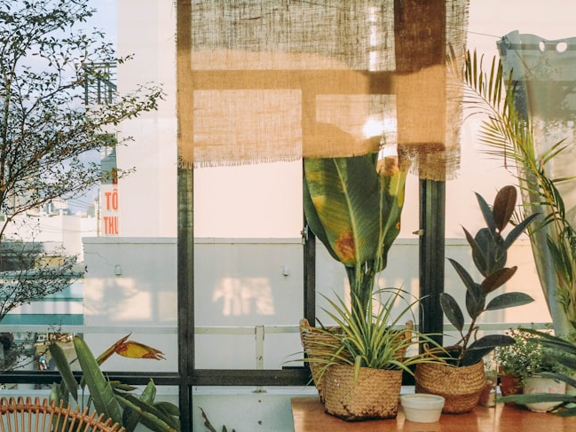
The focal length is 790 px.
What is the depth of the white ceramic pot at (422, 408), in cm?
289.3
